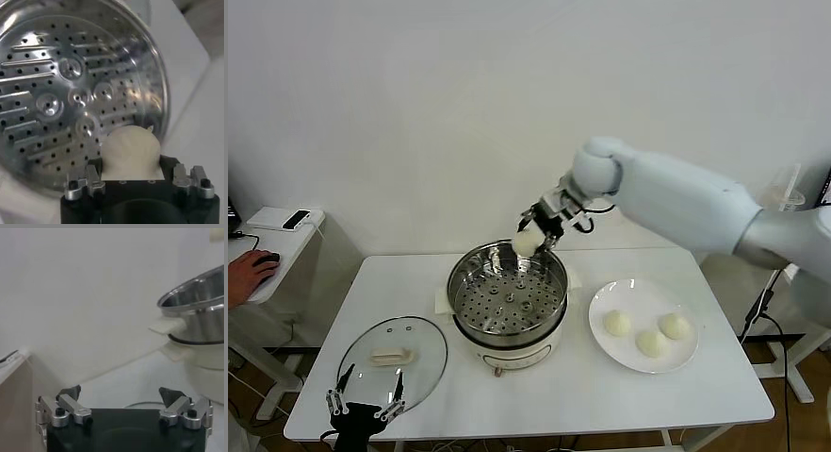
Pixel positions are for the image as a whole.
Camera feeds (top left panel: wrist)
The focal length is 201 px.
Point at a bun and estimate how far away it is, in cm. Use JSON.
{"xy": [131, 149], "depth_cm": 21.9}
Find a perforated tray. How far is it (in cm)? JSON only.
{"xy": [58, 103], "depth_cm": 32.5}
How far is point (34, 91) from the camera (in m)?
0.31
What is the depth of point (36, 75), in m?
0.31
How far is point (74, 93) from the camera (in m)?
0.34
